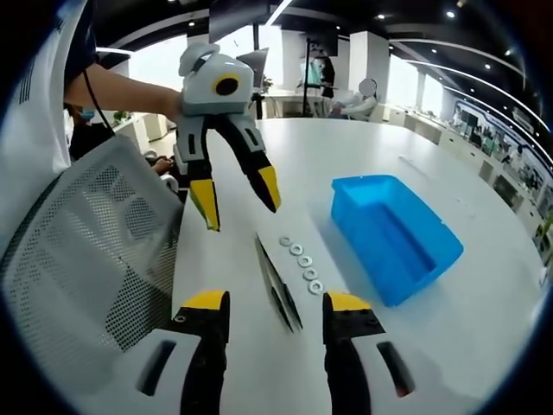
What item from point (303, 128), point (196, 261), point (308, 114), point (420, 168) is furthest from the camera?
point (308, 114)

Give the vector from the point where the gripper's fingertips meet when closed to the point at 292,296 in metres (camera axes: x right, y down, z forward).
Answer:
(0.010, 0.020, 0.039)

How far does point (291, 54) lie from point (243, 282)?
4244 mm

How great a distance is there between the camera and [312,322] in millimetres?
142

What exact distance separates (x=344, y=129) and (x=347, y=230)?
0.585 metres

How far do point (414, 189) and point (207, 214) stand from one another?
0.399 m

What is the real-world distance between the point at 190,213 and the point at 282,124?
21.38 inches

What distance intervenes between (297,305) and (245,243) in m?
0.097

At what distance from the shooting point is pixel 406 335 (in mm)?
116

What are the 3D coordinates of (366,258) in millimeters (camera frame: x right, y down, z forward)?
(98, 51, 179)

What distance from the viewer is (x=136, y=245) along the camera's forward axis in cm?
17.1

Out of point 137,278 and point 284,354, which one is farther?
point 137,278

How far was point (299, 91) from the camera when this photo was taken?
6.699ft

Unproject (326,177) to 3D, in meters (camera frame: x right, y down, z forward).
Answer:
(0.092, -0.064, 0.336)

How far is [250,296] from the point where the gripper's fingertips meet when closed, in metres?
0.053

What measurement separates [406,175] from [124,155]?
55.8 cm

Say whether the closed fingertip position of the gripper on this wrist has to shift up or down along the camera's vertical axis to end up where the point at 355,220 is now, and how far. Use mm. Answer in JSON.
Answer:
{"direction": "up", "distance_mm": 52}

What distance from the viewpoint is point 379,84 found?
297.0 centimetres

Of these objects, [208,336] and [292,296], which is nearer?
[208,336]

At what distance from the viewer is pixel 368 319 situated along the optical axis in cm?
7.1

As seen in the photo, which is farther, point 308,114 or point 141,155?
point 308,114

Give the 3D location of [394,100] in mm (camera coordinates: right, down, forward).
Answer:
(2944, -2794, 3290)

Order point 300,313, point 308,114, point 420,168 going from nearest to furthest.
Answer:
point 300,313, point 420,168, point 308,114

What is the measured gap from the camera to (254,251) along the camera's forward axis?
20.7 cm

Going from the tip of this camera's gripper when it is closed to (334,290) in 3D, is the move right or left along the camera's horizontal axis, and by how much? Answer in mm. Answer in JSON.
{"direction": "right", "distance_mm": 54}

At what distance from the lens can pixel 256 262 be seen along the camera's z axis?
19.5 centimetres

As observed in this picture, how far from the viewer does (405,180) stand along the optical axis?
347mm
